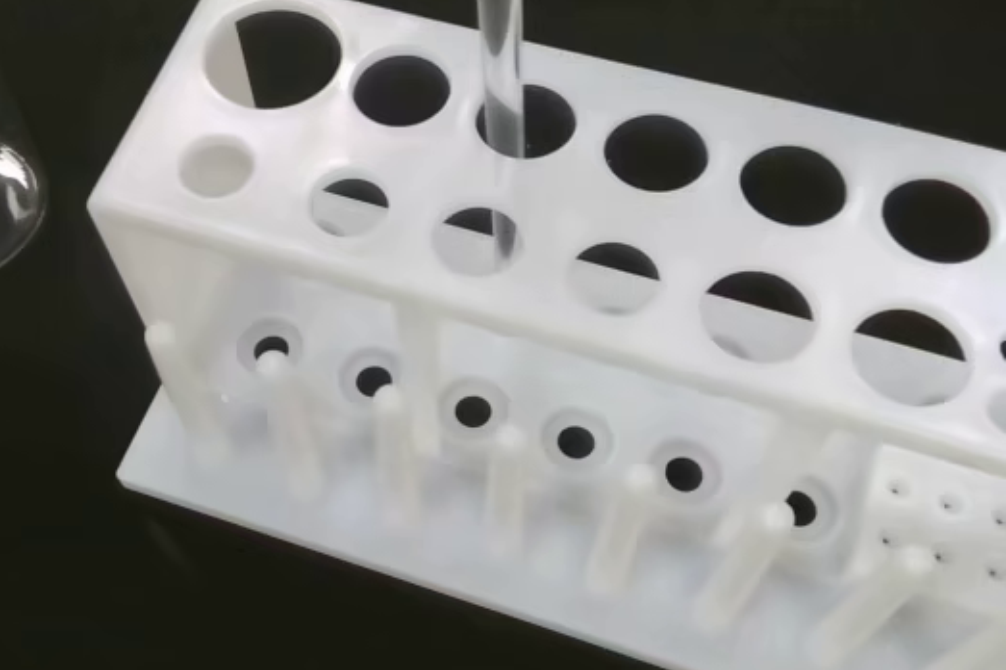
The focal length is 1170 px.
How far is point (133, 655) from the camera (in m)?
0.292
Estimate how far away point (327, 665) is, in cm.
28.8
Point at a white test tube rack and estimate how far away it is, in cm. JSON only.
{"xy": [695, 438], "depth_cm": 30.4}
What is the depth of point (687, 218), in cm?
23.7
